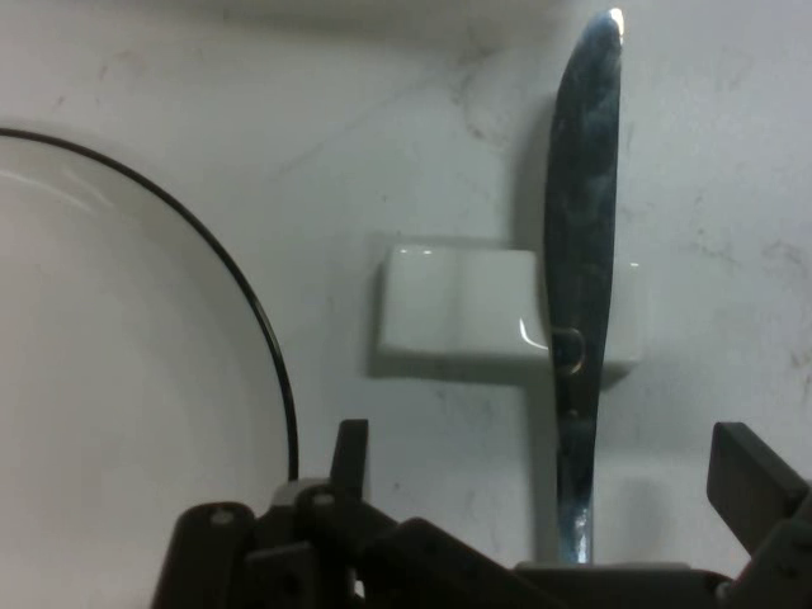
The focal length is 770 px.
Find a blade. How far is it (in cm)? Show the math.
Location: (581, 170)
Opposite edges: (545, 283), (610, 286)
Apparent size = √((610 - 545)² + (286 - 283)²) = 65 px
Physical size ≈ 1.6 cm
Depth = focal length · physical size / apparent size = 770 · 1.6 / 65 = 19.0 cm
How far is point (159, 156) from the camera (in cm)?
22.3
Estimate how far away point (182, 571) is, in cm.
10.6
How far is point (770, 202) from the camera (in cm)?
21.8
